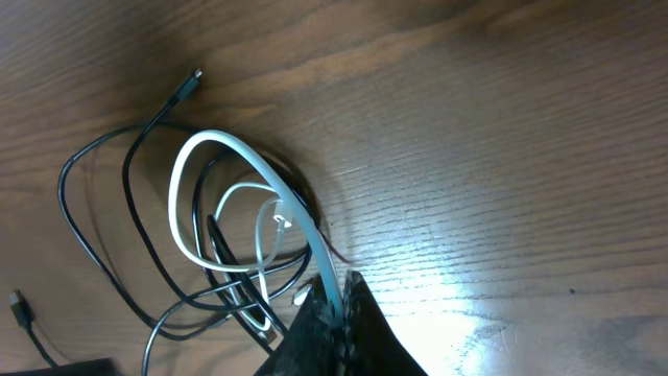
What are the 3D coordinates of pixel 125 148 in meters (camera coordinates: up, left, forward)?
(0.032, 0.176, 0.289)

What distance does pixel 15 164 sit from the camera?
339mm

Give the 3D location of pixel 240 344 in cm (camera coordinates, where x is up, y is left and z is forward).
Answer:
(-13.9, 7.9, 29.7)

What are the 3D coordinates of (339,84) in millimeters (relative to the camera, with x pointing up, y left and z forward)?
(66, -6, 219)

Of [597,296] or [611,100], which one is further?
[597,296]

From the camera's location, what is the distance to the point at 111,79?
27.7cm

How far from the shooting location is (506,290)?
0.215 metres

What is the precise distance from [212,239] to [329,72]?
0.517ft

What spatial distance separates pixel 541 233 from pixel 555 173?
37 millimetres

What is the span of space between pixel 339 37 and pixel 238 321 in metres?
0.233

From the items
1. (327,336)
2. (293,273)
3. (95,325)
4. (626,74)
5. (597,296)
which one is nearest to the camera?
(327,336)

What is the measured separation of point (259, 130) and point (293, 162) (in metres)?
0.035

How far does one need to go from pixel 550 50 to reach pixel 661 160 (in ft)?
0.265

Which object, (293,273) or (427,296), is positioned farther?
(293,273)

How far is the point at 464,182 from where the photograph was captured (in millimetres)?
209

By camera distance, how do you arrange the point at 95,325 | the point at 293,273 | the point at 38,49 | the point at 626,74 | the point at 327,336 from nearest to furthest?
the point at 327,336 < the point at 626,74 < the point at 293,273 < the point at 38,49 < the point at 95,325

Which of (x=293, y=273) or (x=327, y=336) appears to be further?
(x=293, y=273)

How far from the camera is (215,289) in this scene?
28.3cm

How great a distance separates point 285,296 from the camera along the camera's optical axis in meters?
0.271

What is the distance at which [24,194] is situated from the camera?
1.132ft

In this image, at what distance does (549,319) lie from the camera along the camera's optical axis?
21.1 centimetres

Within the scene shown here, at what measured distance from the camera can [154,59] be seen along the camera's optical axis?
26.0cm

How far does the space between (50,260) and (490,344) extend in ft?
1.396
